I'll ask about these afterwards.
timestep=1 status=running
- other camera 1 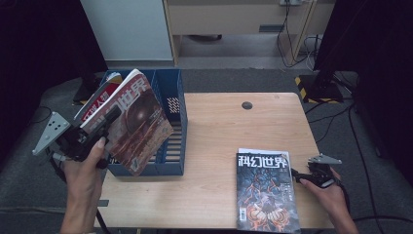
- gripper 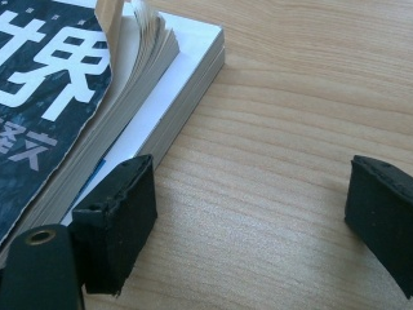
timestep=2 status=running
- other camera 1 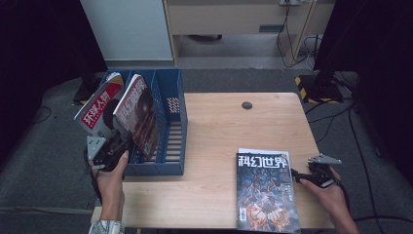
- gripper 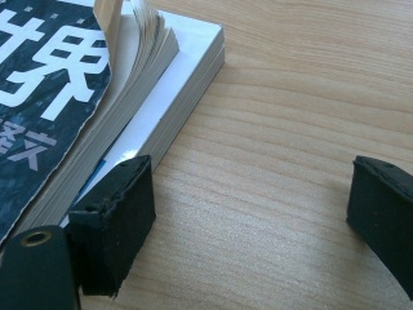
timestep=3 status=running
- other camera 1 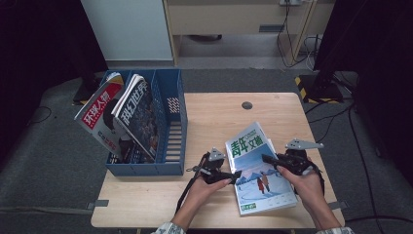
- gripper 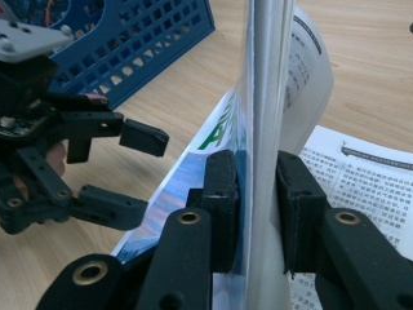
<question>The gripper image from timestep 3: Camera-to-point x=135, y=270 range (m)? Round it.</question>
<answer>0.06 metres</answer>
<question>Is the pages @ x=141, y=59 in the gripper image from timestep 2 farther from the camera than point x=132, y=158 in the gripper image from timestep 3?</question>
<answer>nope</answer>
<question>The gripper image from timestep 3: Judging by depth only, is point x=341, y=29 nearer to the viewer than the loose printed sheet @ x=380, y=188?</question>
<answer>nope</answer>
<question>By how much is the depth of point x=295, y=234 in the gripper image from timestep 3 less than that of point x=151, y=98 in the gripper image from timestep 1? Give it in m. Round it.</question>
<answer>0.03 metres</answer>
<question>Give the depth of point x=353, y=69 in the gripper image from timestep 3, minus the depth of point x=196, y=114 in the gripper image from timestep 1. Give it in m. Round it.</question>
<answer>0.16 metres</answer>
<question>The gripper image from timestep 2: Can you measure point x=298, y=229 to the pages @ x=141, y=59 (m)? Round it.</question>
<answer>0.08 metres</answer>
